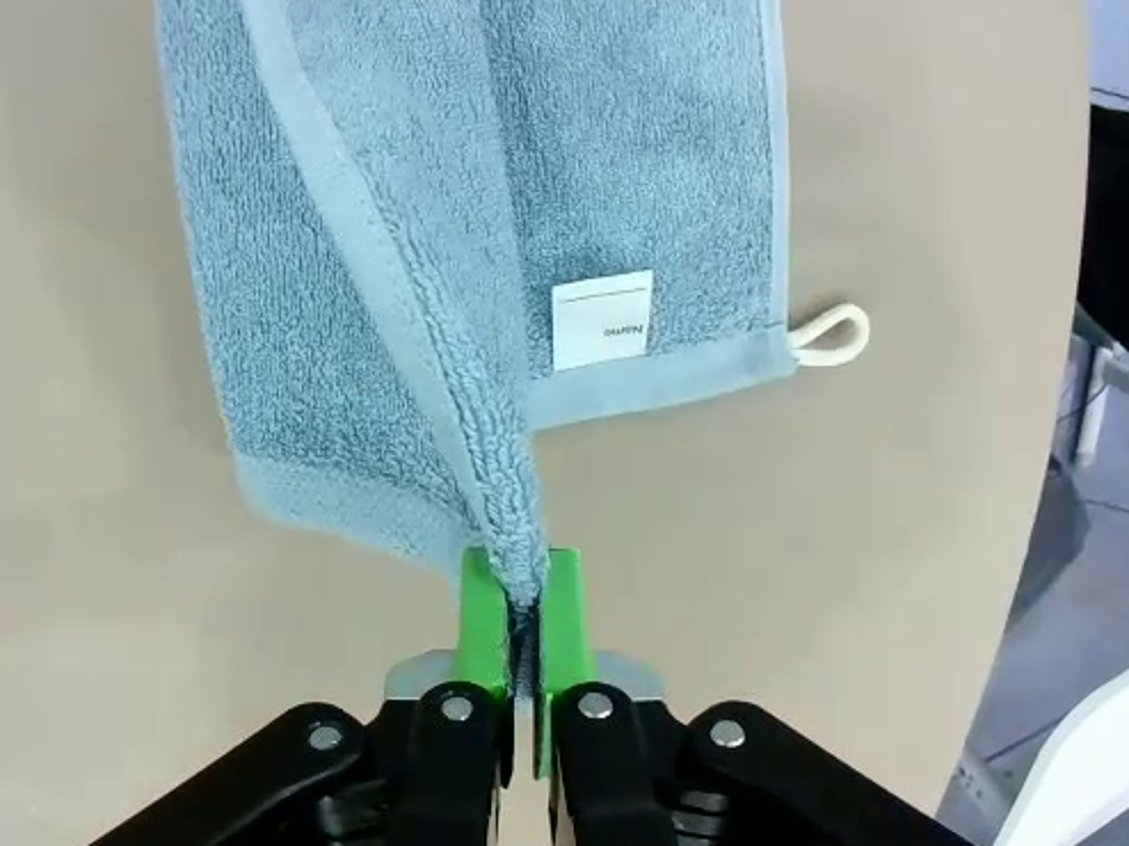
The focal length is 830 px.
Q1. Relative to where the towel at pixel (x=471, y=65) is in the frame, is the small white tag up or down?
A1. Down.

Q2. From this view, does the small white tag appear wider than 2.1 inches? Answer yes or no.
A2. No.

